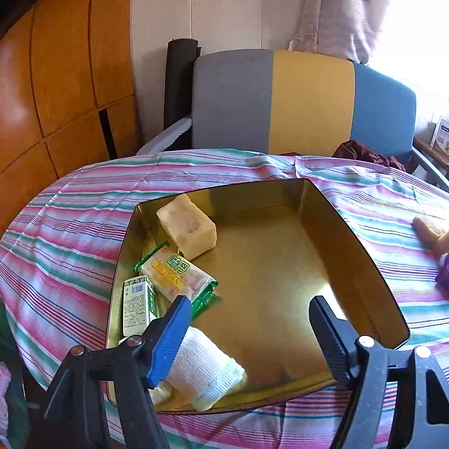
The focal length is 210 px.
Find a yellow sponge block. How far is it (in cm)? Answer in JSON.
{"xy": [189, 225], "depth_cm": 26.1}
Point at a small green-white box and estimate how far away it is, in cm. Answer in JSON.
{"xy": [139, 307], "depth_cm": 18.7}
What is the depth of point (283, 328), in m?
0.21
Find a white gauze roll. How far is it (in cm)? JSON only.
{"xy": [206, 373], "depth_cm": 13.6}
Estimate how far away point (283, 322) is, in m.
0.22
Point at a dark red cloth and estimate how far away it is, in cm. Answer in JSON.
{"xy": [365, 154], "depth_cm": 61.2}
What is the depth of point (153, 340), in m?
0.07
